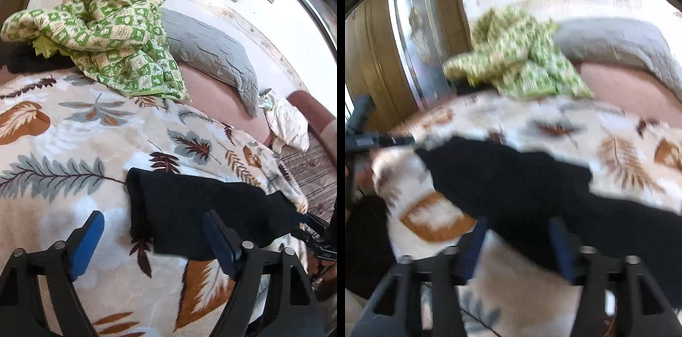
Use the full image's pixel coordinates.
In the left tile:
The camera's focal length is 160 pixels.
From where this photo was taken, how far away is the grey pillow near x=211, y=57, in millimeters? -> The camera is 478 mm from the grey pillow near x=211, y=57.
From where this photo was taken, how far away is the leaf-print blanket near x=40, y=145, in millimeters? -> The camera is 175 mm from the leaf-print blanket near x=40, y=145.
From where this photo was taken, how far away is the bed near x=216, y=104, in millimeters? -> The camera is 641 mm from the bed near x=216, y=104.
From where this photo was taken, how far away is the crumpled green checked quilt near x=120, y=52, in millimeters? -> The camera is 337 mm from the crumpled green checked quilt near x=120, y=52.
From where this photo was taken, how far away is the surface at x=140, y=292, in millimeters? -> The camera is 134 mm from the surface at x=140, y=292.
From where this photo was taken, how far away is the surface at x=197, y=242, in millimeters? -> The camera is 198 mm from the surface at x=197, y=242.
